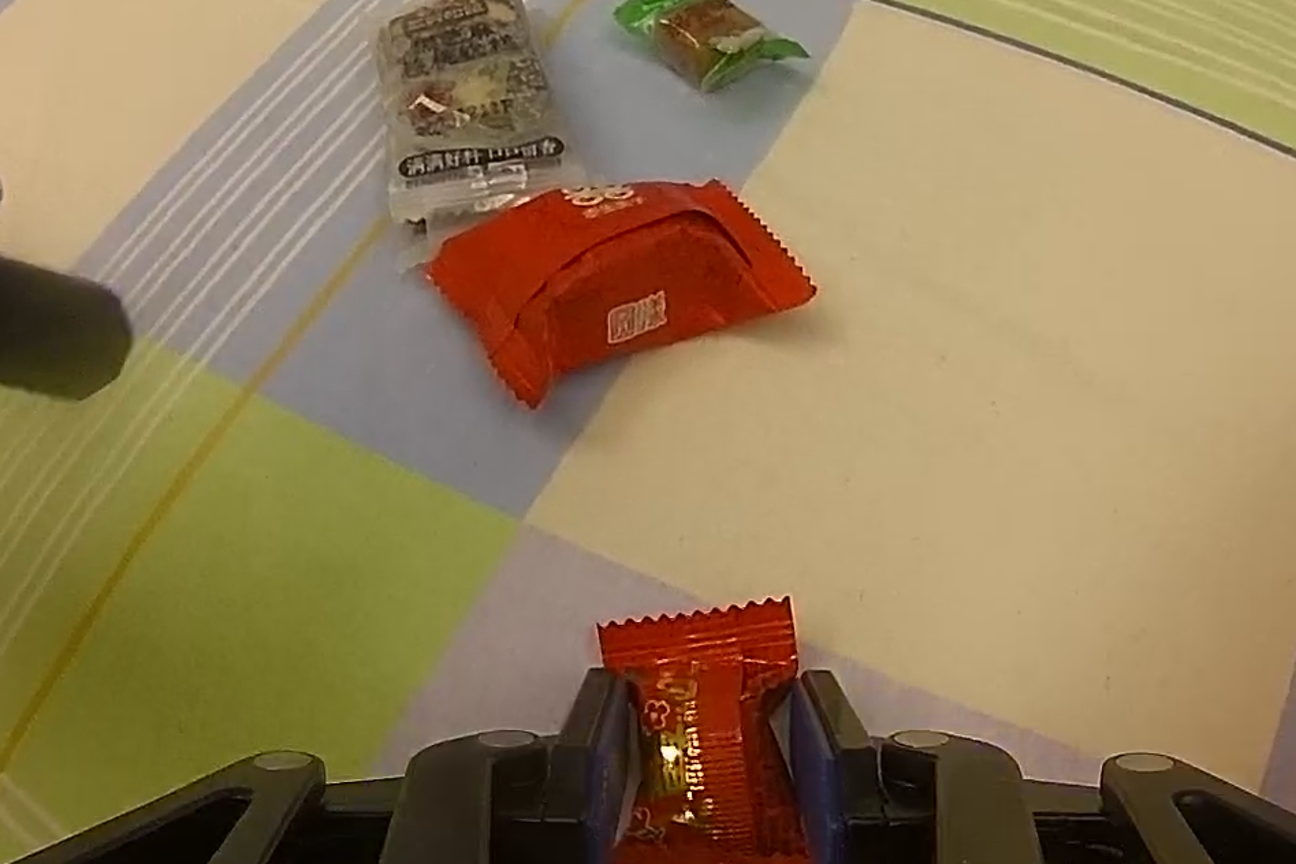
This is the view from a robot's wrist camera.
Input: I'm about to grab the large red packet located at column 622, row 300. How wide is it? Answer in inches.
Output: 1.3 inches
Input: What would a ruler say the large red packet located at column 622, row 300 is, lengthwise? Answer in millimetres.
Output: 65 millimetres
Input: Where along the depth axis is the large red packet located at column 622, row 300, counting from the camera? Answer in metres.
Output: 0.194 metres
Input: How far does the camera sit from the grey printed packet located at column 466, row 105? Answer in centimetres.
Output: 21.6 centimetres
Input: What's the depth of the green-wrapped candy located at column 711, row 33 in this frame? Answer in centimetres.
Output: 23.6 centimetres
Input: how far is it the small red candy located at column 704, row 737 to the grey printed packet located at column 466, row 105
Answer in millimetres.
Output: 149 millimetres
